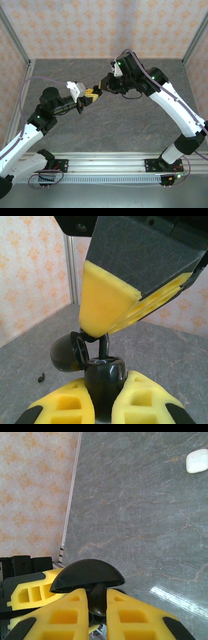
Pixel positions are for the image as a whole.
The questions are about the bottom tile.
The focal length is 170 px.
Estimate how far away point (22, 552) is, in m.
0.68
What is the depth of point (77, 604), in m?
0.07
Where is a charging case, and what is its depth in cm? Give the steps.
Pixel: (198, 461)
Edges: (197, 450), (199, 471)
Apparent size = √((199 - 197)² + (471 - 450)²) = 21 px
Actual size ≈ 4.6 cm
Distance = focal length · actual size / apparent size = 170 · 4.6 / 21 = 37.2 cm
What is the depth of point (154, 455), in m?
0.44
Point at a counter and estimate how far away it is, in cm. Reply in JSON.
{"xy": [144, 541], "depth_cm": 45.3}
